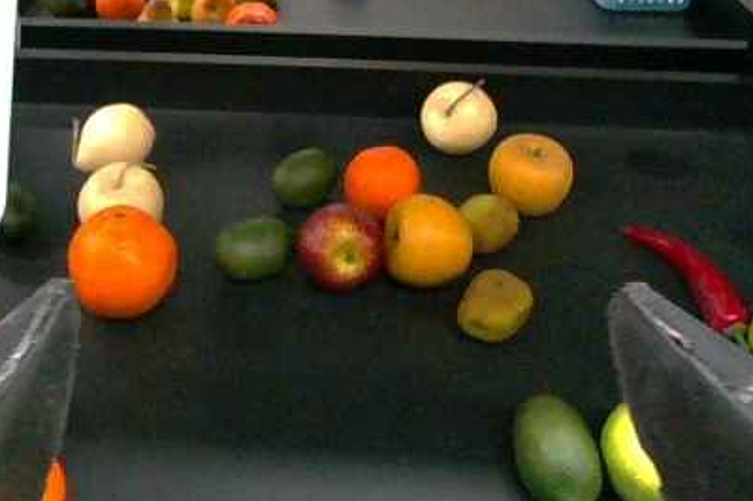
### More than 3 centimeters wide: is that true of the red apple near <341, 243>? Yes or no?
Yes

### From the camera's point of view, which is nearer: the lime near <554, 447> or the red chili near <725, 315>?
lime

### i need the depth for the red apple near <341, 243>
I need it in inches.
27.1

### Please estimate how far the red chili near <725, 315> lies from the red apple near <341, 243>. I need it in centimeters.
34.8

